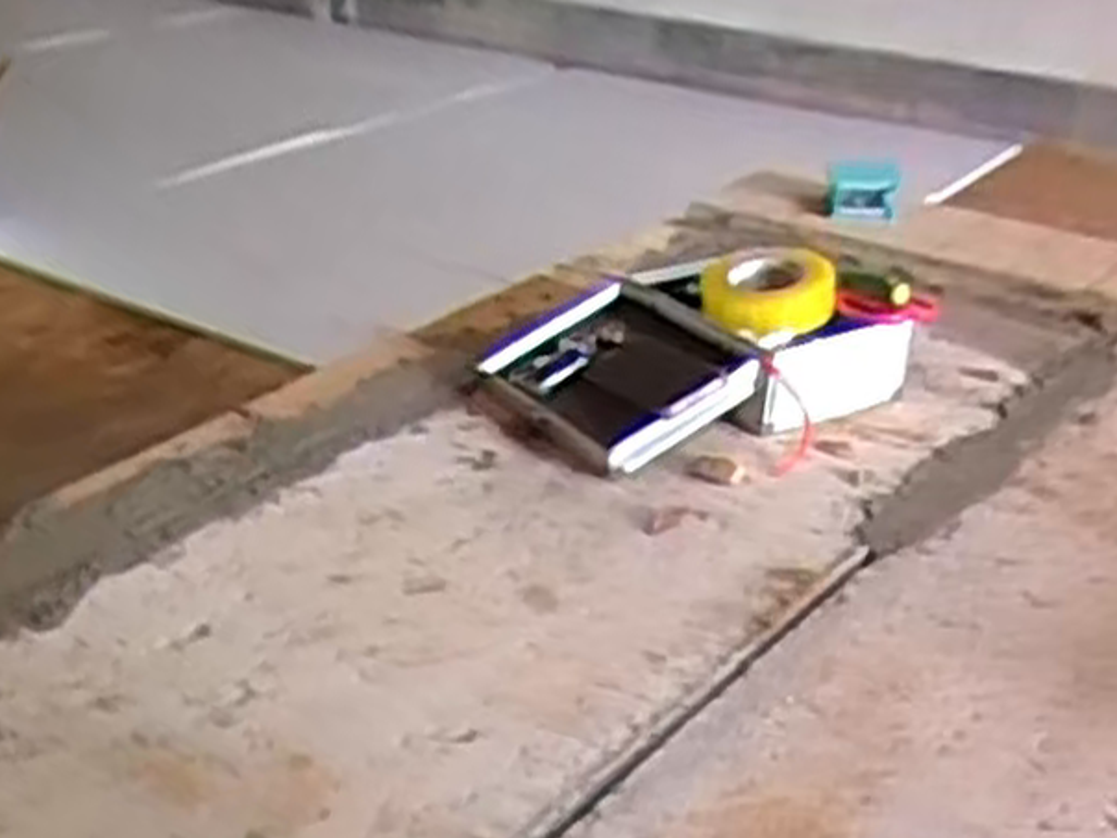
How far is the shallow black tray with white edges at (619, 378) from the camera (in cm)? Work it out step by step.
Edge pixels: (476, 366), (761, 376)
Real span ~ 27.1 cm
Span in pixels = sqrt((761 - 476)**2 + (376 - 366)**2) = 285 px
Focal length ~ 1450 px
Depth = focal length * real span / span in pixels = 1450 * 27.1 / 285 = 137.9 cm
